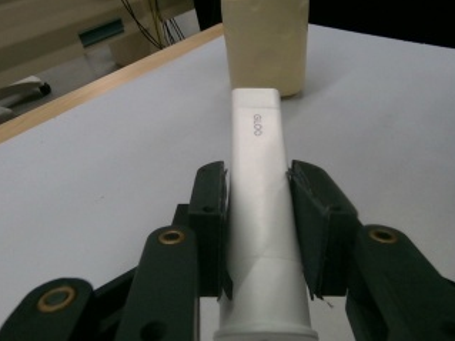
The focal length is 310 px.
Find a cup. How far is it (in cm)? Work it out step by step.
Location: (267, 42)
Edges: (226, 47), (305, 47)
Apparent size = 305 − 226 = 79 px
Actual size ≈ 8.0 cm
Depth = focal length × actual size / apparent size = 310 × 8.0 / 79 = 31.4 cm
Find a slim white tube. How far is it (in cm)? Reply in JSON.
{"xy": [260, 176], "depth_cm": 8.9}
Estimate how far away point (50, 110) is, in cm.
43.7
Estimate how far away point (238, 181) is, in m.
0.090
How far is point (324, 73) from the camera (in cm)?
38.1
